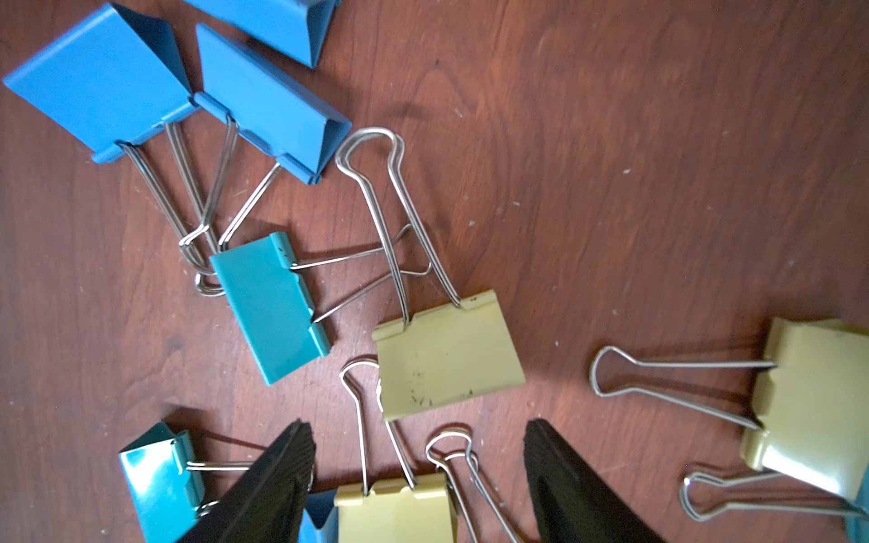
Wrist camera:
With zero at the image's left edge, would a horizontal ruler reading at the pale yellow binder clip at x=472, y=347 exceed one at the blue clip at x=107, y=80?
Answer: yes
Approaching the pale yellow binder clip at x=472, y=347 to sweep it over to the teal clip at x=167, y=489: come at it from the left or right, in camera terms?
Answer: right
If a perception system reported the blue clip at x=107, y=80's side relative to the gripper in the camera view without error, which side would it report, left or right?
Answer: left
To bring the teal clip at x=167, y=489 to the middle of the view, should the image content be dragged right or left?
Answer: right
